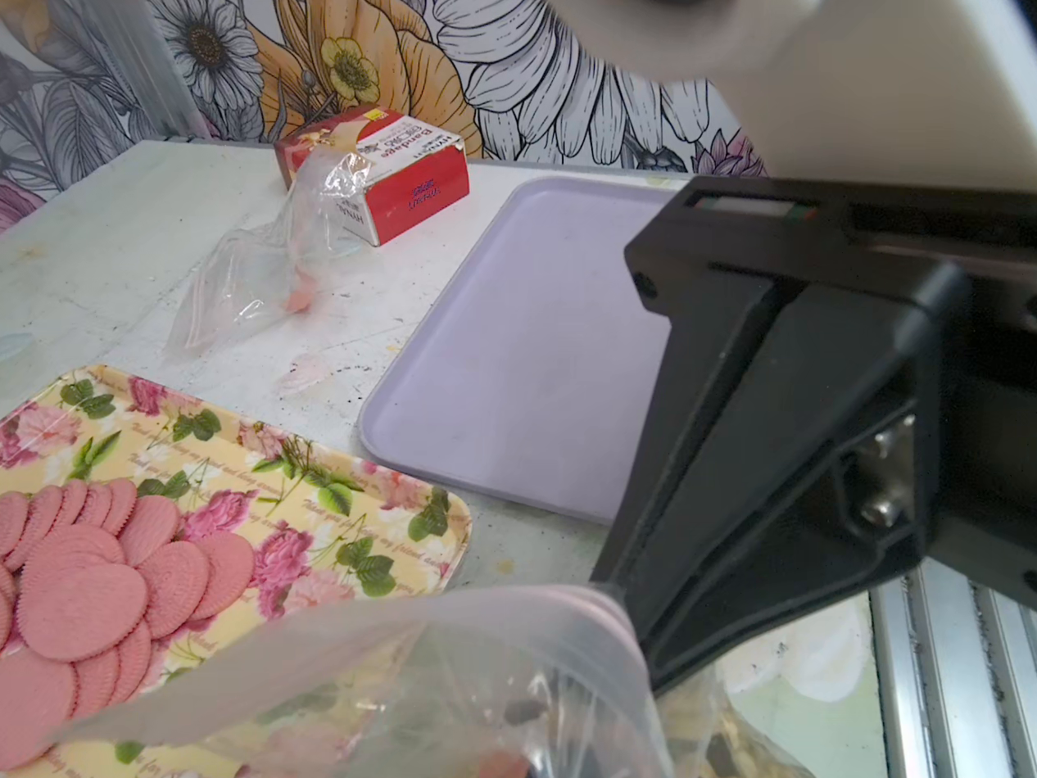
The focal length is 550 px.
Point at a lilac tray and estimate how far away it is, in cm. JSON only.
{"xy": [510, 399], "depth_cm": 33.4}
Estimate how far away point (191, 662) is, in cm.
24.6
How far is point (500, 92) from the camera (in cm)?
56.5
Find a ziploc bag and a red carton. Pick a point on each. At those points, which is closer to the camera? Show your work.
Ziploc bag: pixel (259, 276), depth ≈ 40.7 cm
Red carton: pixel (417, 181), depth ≈ 45.0 cm
Comparison: 40.7 < 45.0
Closer to the camera: ziploc bag
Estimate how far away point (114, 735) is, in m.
0.222
